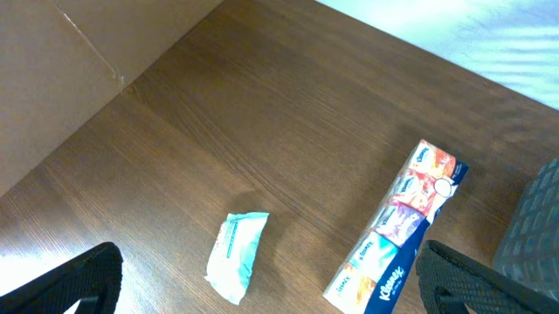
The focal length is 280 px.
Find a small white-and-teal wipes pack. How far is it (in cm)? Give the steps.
Location: (236, 255)
Opposite edges: (221, 296), (245, 214)
Size in the image = sqrt((245 - 221)**2 + (296 - 214)**2) = 85 px
Actual size ~ 11.3 cm
Depth = focal length * actual size / size in the image = 280 * 11.3 / 85 = 37.2 cm
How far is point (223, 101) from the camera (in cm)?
54.6
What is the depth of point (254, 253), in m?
0.405
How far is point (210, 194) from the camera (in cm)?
47.3
